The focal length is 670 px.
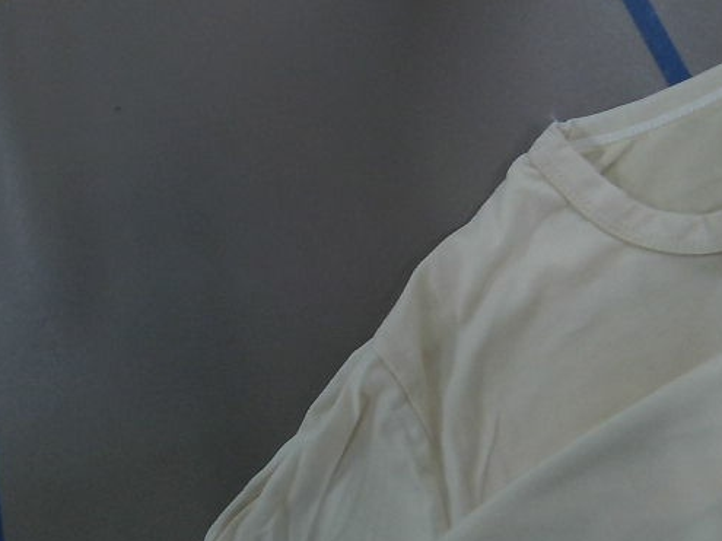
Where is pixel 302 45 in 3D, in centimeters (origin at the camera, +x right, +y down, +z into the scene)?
(-3.3, -12.5, 37.5)

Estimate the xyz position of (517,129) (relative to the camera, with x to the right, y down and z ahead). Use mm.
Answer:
(75, -68, 330)

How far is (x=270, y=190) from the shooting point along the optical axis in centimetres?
35.8

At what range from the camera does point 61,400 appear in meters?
0.360

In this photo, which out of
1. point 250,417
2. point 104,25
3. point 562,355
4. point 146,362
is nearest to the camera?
point 562,355

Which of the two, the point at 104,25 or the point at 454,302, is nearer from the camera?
the point at 454,302

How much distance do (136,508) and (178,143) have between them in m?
0.198

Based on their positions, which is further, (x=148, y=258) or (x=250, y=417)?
(x=148, y=258)

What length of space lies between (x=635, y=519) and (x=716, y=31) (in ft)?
0.719

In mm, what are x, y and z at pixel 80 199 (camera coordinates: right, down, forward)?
(-166, -42, 390)

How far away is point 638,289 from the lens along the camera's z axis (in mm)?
296

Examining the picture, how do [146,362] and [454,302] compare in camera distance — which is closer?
[454,302]

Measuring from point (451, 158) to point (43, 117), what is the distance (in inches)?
10.24

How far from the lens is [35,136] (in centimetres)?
41.2

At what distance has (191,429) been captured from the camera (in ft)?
1.104

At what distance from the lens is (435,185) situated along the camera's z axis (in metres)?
0.334

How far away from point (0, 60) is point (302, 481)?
34.3 centimetres

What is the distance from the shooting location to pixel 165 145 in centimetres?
38.3

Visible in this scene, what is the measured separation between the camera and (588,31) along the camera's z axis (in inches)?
13.08

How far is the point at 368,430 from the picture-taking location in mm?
306

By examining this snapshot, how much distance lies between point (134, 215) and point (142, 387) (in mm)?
98

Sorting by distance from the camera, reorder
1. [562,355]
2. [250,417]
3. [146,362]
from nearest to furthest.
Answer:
1. [562,355]
2. [250,417]
3. [146,362]

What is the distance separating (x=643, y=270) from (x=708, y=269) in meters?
0.024
